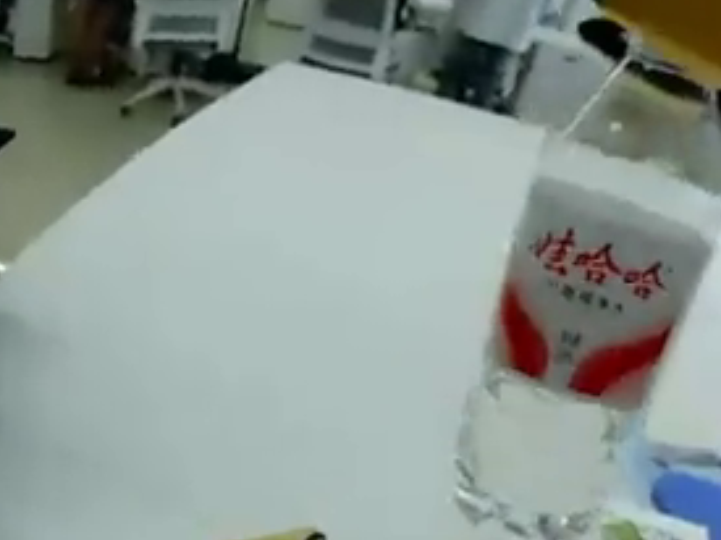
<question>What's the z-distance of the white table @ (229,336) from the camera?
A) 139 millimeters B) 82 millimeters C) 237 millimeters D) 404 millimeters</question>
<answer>D</answer>
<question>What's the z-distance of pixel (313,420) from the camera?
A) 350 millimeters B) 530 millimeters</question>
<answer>A</answer>
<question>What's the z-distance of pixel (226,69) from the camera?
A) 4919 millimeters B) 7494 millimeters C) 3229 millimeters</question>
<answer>C</answer>
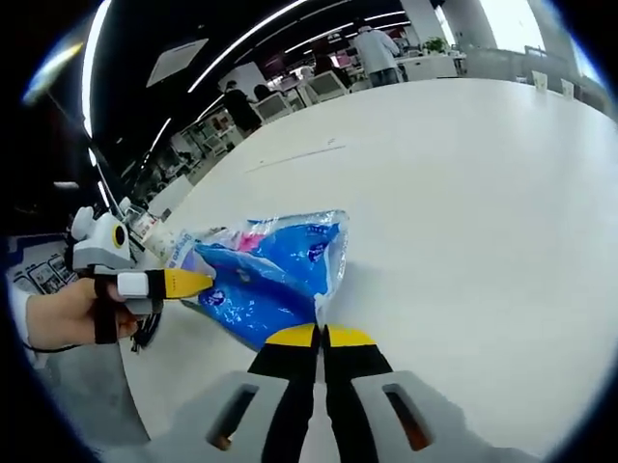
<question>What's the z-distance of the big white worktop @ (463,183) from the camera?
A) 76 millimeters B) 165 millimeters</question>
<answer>B</answer>
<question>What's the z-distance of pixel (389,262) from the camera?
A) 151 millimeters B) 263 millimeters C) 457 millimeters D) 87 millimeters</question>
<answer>A</answer>
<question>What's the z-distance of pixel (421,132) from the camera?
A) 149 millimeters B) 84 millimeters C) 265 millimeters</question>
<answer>C</answer>
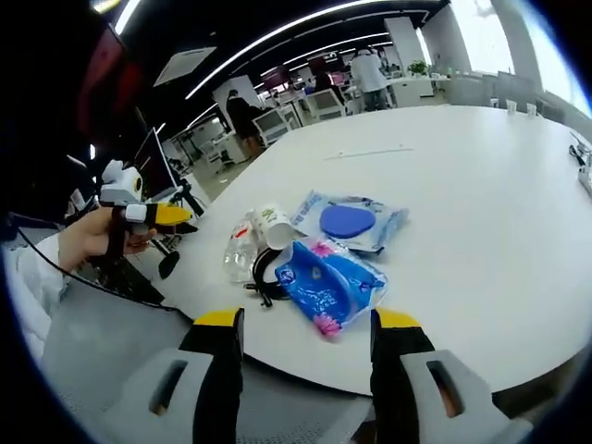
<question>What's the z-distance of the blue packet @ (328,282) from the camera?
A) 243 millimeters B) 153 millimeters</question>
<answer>A</answer>
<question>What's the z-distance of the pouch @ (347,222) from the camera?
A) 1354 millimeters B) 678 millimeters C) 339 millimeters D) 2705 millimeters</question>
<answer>C</answer>
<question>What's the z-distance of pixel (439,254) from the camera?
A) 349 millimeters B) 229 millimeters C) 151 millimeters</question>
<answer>B</answer>
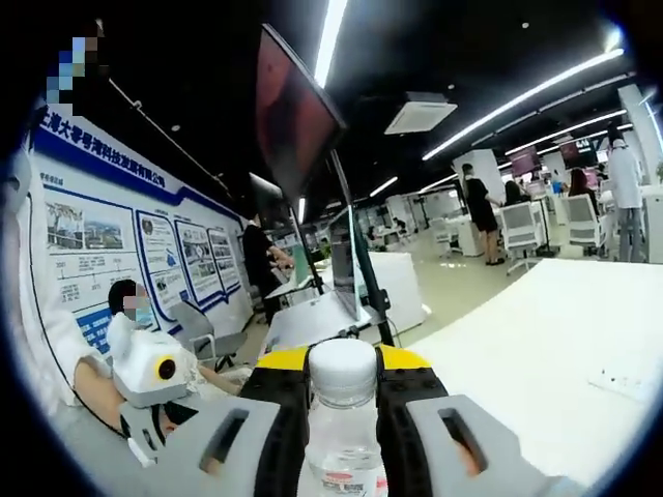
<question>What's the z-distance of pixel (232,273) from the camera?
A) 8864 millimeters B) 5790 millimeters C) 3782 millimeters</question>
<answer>C</answer>
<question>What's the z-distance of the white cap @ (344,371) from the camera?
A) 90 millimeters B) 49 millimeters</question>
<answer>A</answer>
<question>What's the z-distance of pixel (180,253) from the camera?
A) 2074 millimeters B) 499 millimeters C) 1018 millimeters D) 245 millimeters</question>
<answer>A</answer>
